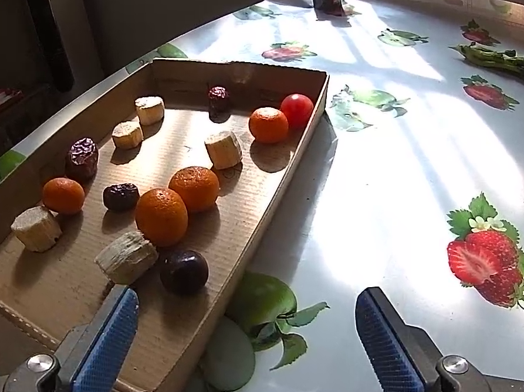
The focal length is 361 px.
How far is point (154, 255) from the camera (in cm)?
20.2
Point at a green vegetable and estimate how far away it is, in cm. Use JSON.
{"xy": [515, 65], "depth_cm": 37.2}
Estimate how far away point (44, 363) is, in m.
0.069
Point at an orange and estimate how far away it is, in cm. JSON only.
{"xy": [161, 216], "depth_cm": 20.6}
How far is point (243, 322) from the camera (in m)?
0.185
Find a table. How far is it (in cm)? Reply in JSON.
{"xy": [398, 200], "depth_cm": 23.9}
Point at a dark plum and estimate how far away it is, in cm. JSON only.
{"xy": [184, 273], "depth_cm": 18.8}
